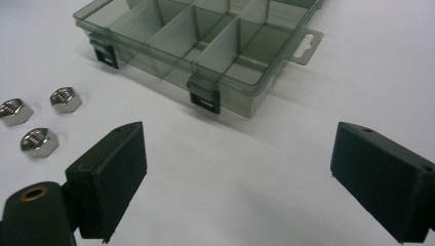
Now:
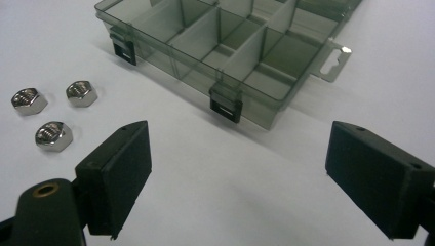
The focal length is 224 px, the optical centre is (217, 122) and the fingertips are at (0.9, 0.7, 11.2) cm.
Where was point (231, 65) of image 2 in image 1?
[205, 57]
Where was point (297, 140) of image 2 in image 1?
[278, 126]
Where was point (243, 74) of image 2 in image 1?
[222, 67]
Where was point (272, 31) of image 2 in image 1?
[246, 22]
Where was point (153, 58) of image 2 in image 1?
[135, 61]
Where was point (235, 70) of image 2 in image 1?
[211, 62]
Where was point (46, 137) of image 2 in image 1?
[32, 144]
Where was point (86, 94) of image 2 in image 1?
[70, 99]
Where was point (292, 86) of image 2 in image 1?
[265, 71]
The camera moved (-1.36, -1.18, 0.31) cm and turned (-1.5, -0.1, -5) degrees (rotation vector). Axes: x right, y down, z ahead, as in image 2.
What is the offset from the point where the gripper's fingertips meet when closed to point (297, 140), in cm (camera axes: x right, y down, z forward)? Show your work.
Match in image 1: (278, 126)
Lens distortion: small
Without the rotation = (278, 126) rotated by (1.5, 0.1, 5) degrees = (278, 125)
Disparity in x = 278 − 297 = -19 px
Pixels from centre = 278 − 217 = 61 px
Depth = (focal length × move right − pixels from centre × move ahead) ÷ disparity = (224 × (-1.36) − 61 × 0.31) ÷ (-19) = (-304.64 − 18.91) ÷ (-19) = -323.55 ÷ (-19) = 17.0 cm
Right of the camera = (x − centre x) × depth ÷ focal length = (297 − 217) × 17.0 ÷ 224 = 6.1 cm
Down from the camera = (y − centre y) × depth ÷ focal length = (140 − 122) × 17.0 ÷ 224 = 1.4 cm
Offset = (right, down, depth) − fingertips = (6.1, 1.4, 17.0) − (0.9, 0.7, 11.2) = (5.2, 0.7, 5.8) cm
Between the fingers? no
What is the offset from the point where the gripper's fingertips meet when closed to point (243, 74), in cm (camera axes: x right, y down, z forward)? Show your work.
Match in image 1: (222, 67)
Lens distortion: small
Without the rotation = (222, 67) rotated by (1.5, 0.1, 5) degrees = (227, 61)
Disparity in x = 227 − 243 = -16 px
Pixels from centre = 227 − 217 = 10 px
Depth = (focal length × move right − pixels from centre × move ahead) ÷ disparity = (224 × (-1.36) − 10 × 0.31) ÷ (-16) = (-304.64 − 3.1) ÷ (-16) = -307.74 ÷ (-16) = 19.2 cm
Right of the camera = (x − centre x) × depth ÷ focal length = (243 − 217) × 19.2 ÷ 224 = 2.2 cm
Down from the camera = (y − centre y) × depth ÷ focal length = (74 − 122) × 19.2 ÷ 224 = -4.1 cm
Offset = (right, down, depth) − fingertips = (2.2, -4.1, 19.2) − (0.9, 0.7, 11.2) = (1.3, -4.8, 8.0) cm
Between the fingers? no
